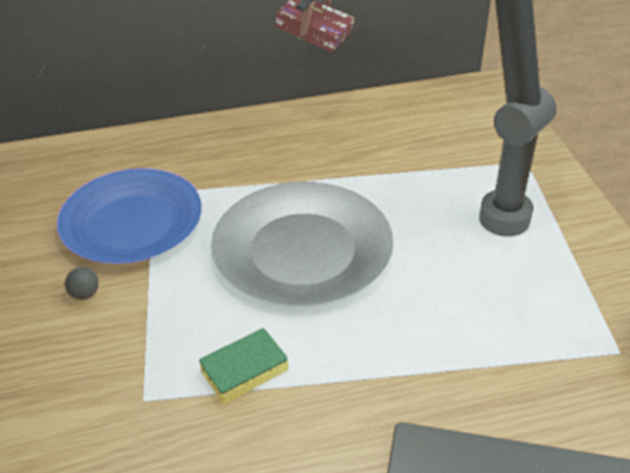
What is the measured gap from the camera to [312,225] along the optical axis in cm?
113.3

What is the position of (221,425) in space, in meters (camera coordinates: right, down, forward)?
(-0.104, 0.212, 0.900)

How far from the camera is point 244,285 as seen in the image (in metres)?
1.034

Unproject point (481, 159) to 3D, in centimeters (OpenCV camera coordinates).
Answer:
(25.5, -11.7, 124.9)

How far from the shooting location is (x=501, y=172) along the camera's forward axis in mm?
1070

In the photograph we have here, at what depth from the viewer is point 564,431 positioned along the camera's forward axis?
889mm

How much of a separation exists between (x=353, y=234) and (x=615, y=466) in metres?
0.451

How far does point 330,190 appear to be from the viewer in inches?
46.02

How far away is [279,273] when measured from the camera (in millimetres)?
1065

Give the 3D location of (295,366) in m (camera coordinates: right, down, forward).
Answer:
(-0.023, 0.154, 0.957)

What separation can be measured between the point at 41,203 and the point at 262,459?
0.552 m

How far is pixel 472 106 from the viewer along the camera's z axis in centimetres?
135.5

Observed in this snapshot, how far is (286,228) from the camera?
1.130 meters

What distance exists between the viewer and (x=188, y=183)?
1.181 metres
